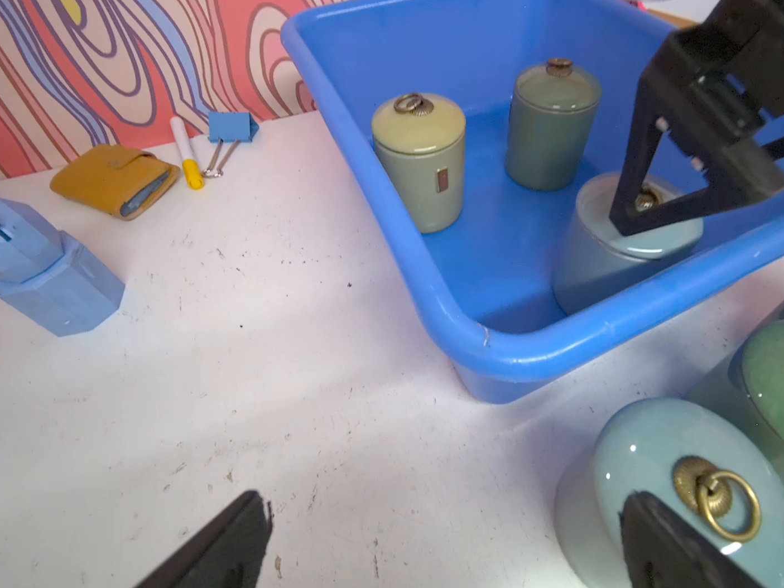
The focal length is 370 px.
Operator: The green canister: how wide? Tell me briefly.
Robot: The estimated width of the green canister is 7.8 cm.
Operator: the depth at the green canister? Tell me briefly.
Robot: The green canister appears at a camera distance of 34.0 cm.
